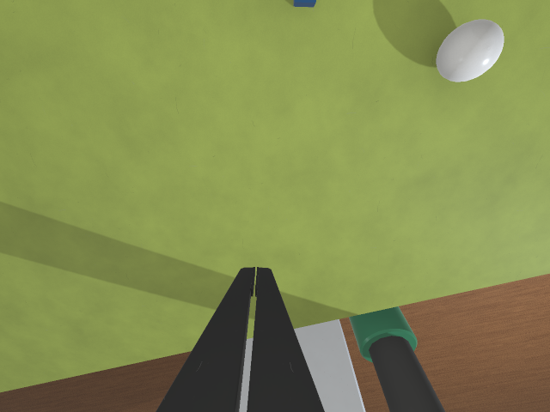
Measured from the camera, the ball @ (x=470, y=50) is 18 cm away.
Measured from the camera, the farther of pixel (x=106, y=366) and pixel (x=483, y=111) is pixel (x=106, y=366).
Comparing how far pixel (x=225, y=3) and pixel (x=353, y=298) are from the camera, the nearer is pixel (x=225, y=3).
Pixel (x=9, y=263) appears at a camera distance of 32 cm.
Relative to the camera, pixel (x=221, y=138) sits at a depth of 25 cm.
